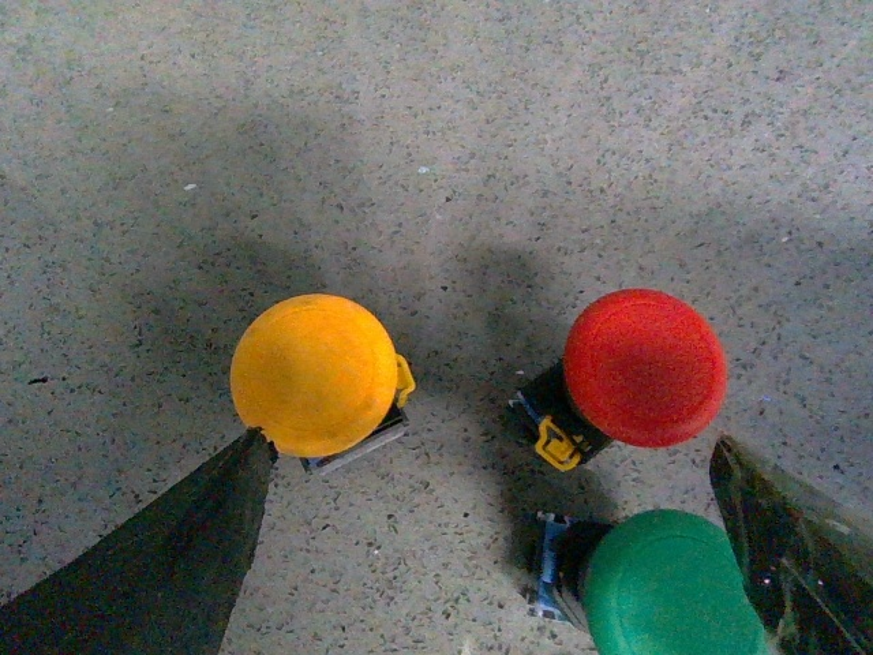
Question: Drawing a vertical line through the yellow button near <314, 373>, how many of the green button near <669, 584> and the yellow button near <314, 373> lie strictly to its right in the picture: one or none?
Answer: One

Question: In OpenGL-style texture coordinates with v = 0 at the bottom of the image, which has the smaller v, the green button near <669, 584> or the yellow button near <314, 373>?
Answer: The green button

Question: Does the green button near <669, 584> lie within pixel columns width / 2 to width?
Answer: Yes

Question: If you stood behind the lens, would the yellow button near <314, 373> be on your right compared to the red button near <644, 367>?
Answer: No

